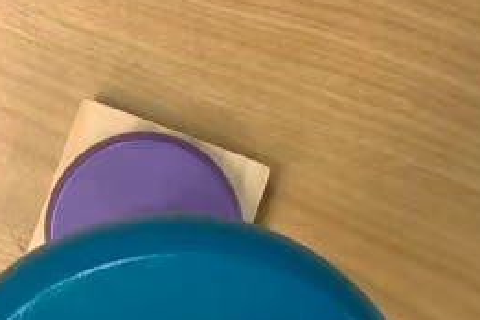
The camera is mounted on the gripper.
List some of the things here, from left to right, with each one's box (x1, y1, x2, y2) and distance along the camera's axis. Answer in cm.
square wooden base: [29, 99, 270, 248]; 29.2 cm
purple disc: [44, 132, 243, 241]; 27.4 cm

